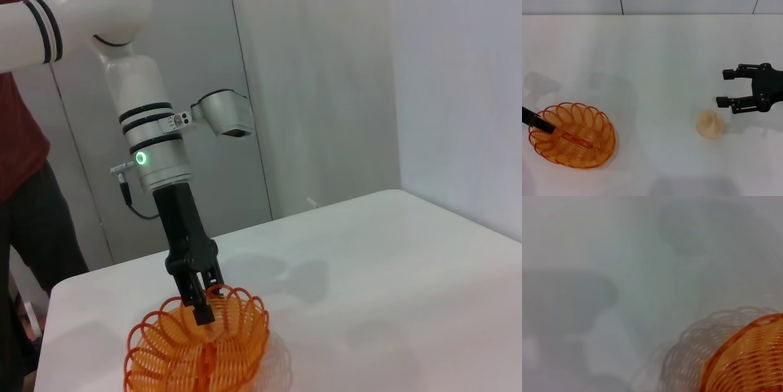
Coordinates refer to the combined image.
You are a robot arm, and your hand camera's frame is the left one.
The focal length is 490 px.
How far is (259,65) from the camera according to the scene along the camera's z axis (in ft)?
5.667

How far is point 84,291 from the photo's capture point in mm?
697

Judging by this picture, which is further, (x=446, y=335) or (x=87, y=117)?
(x=87, y=117)

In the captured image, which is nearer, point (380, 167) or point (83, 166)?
point (380, 167)

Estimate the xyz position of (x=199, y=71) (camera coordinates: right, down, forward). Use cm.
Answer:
(-24.9, -46.9, 184.1)

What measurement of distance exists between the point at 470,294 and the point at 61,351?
46.5 centimetres

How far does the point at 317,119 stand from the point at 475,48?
30.77 inches

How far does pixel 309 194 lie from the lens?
162.7 cm

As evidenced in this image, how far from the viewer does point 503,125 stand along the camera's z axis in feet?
2.002

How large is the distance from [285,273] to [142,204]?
1.402 m

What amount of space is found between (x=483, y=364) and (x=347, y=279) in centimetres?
19.9

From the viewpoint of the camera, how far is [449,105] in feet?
2.276

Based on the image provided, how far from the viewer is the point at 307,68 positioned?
1370 millimetres

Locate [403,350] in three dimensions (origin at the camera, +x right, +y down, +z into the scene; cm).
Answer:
(13.3, 14.8, 48.2)

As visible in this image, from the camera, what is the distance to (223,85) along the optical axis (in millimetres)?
1879

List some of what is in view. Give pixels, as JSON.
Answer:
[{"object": "red shirt", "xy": [15, 122]}, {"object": "basket", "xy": [196, 355]}]

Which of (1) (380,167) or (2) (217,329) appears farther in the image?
(1) (380,167)

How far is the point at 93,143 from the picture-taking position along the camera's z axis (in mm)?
1829
